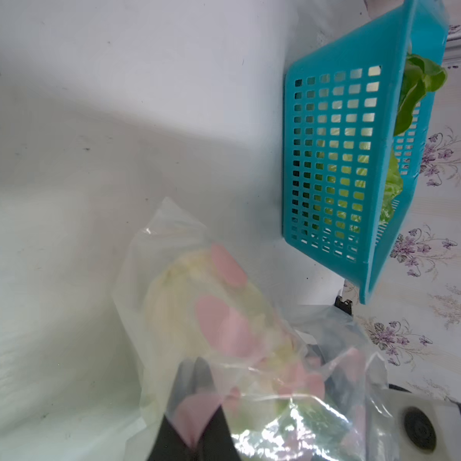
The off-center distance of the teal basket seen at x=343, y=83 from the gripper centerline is 13 cm right.
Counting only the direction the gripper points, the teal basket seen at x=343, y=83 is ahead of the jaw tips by 19 cm.
